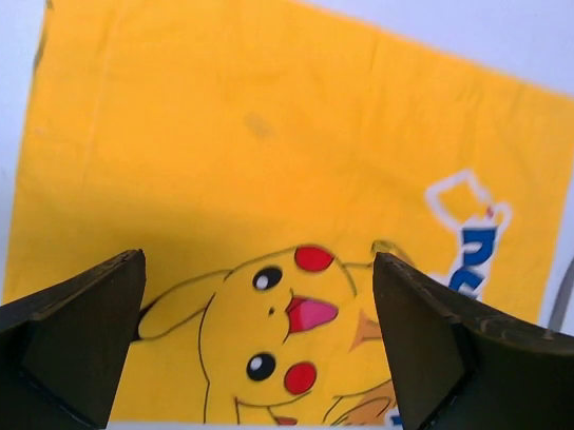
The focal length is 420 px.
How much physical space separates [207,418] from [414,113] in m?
0.35

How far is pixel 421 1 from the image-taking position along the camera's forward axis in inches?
15.54

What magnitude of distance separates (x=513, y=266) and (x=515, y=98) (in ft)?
0.61

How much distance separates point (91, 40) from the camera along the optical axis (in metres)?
0.31

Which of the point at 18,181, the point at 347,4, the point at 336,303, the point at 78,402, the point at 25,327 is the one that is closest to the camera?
the point at 25,327

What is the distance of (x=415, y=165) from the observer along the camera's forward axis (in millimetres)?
414

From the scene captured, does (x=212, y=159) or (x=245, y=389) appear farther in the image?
(x=245, y=389)

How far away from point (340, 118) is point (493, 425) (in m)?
0.34

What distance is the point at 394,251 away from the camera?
0.42 meters

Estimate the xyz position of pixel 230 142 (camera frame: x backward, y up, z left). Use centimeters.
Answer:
(-35.4, 6.2, 4.9)

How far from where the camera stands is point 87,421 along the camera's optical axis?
0.340 feet

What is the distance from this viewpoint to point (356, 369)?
1.404ft

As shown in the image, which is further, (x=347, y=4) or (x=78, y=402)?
(x=347, y=4)

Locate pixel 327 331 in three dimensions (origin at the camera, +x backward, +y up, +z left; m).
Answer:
(-0.410, -0.115, -0.040)

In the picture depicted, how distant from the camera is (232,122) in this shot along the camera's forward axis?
352mm

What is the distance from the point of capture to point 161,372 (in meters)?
0.36

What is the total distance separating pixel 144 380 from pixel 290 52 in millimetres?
316

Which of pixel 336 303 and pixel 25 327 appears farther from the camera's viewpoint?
pixel 336 303

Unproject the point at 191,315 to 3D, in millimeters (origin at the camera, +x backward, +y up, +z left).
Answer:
(-365, -89, 85)

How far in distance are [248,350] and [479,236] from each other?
0.27 m

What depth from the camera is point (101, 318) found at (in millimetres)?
112

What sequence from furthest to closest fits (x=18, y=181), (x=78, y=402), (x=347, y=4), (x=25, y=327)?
(x=347, y=4) → (x=18, y=181) → (x=78, y=402) → (x=25, y=327)

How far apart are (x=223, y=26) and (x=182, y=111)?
0.08 metres
